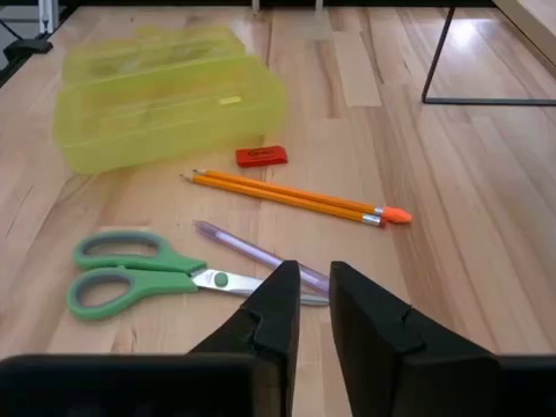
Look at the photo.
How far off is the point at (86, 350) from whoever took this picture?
241 mm.
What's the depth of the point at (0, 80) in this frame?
474 mm.
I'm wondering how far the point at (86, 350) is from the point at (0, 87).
393 mm.
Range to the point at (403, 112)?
420 mm.
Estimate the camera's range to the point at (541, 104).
431 mm.
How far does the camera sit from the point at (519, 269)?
281 mm.
